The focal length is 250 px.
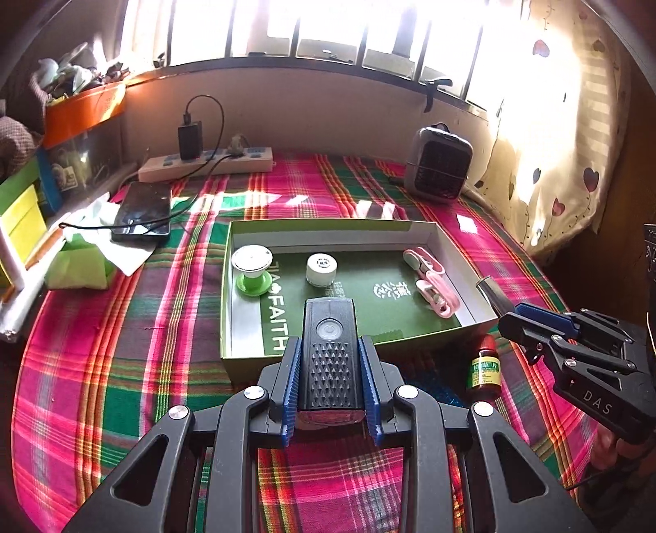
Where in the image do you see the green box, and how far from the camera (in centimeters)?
[242,361], 14.0 centimeters

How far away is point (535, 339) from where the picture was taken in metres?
0.12

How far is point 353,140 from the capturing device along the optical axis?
0.51 meters

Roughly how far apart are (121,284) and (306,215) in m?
0.24

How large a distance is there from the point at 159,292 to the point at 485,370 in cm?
29.4

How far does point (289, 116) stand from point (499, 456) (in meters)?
0.58

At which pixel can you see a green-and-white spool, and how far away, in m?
(252, 270), 0.193 m

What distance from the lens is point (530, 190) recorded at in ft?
1.49

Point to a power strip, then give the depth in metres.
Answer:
[229,165], 0.382 metres

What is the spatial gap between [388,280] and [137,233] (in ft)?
0.92

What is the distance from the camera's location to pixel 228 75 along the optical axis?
36.3 cm

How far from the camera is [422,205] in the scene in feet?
1.32

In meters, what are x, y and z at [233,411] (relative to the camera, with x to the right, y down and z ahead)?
(-0.029, 0.041, 0.067)

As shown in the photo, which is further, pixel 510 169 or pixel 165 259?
pixel 510 169

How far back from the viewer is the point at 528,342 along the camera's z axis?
12.5 centimetres

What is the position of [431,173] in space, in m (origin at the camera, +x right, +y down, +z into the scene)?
(0.183, -0.185, 0.389)

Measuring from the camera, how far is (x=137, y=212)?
24.4 centimetres

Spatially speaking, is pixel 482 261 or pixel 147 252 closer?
pixel 147 252

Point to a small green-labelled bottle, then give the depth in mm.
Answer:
(486, 367), 165 mm

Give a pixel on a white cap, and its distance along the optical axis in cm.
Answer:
(321, 268), 22.5 cm

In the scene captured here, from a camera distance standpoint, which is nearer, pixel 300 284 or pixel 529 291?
pixel 300 284

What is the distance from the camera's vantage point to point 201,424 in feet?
0.21
